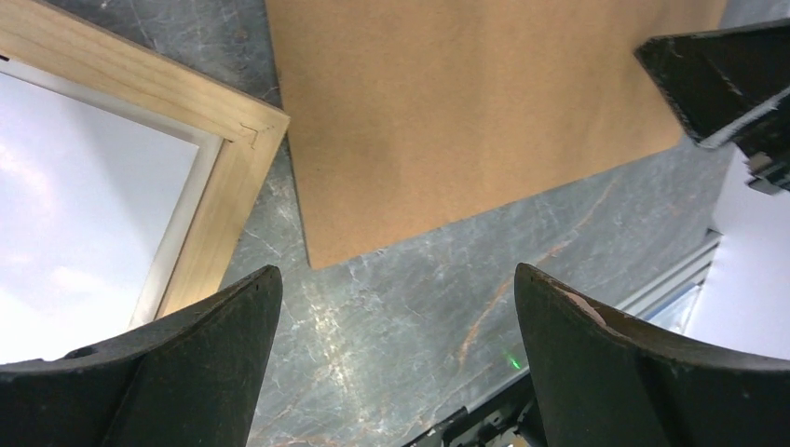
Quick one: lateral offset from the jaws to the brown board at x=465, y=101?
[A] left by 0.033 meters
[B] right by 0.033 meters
B

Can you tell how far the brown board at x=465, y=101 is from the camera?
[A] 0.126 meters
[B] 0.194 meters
B

